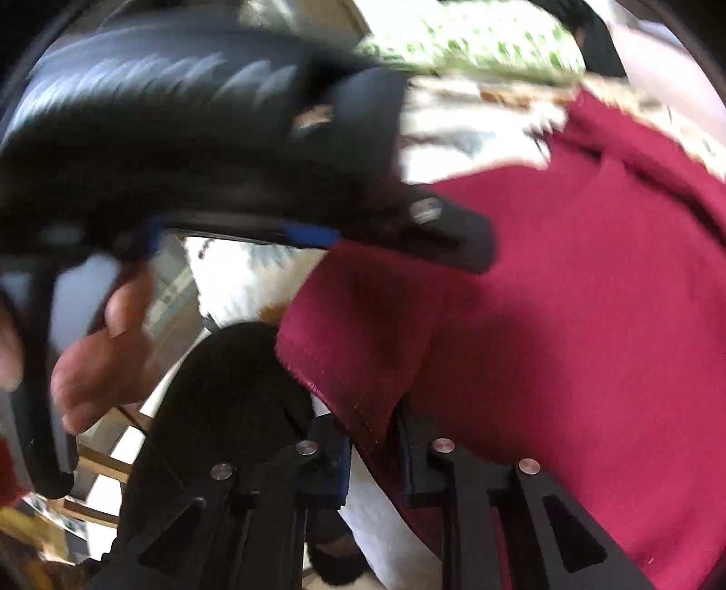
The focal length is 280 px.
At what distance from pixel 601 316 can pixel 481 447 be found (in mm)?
88

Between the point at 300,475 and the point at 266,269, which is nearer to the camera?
the point at 300,475

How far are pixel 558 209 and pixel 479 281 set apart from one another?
84mm

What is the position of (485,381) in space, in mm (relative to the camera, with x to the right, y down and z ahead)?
(52, 25, 112)

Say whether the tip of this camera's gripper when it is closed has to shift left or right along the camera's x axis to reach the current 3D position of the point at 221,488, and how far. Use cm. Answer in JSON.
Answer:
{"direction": "left", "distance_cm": 3.8}

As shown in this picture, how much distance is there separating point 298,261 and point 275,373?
100 millimetres

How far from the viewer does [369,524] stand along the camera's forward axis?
122 millimetres

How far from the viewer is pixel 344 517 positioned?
5.29 inches

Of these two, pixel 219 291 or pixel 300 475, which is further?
pixel 219 291

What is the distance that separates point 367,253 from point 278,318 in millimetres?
126

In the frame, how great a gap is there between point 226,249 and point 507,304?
31.6cm

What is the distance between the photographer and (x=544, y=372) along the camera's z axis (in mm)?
103

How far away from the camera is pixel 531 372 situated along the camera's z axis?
0.345 feet

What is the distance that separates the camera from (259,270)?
0.26 m

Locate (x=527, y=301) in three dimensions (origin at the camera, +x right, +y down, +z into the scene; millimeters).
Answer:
(80, -11, 122)

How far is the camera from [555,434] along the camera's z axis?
0.09 meters

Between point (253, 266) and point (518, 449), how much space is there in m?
0.27

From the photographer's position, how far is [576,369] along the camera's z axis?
97 mm

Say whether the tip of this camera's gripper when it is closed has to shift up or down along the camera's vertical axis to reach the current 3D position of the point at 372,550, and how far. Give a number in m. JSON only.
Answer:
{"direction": "down", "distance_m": 0.085}

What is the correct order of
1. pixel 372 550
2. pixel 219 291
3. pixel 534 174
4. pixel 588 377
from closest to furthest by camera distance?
pixel 588 377
pixel 372 550
pixel 534 174
pixel 219 291

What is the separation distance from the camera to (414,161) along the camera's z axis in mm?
217

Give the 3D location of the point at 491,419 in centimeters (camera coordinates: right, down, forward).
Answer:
(5.2, 4.0, 10.3)

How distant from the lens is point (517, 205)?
14.7 cm

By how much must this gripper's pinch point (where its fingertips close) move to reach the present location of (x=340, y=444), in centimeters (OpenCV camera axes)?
(-0.8, 0.0, -4.9)

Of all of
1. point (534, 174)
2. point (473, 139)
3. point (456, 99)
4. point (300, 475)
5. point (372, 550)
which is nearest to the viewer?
point (300, 475)

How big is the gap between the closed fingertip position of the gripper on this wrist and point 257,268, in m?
0.19

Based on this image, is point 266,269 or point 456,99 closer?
point 266,269
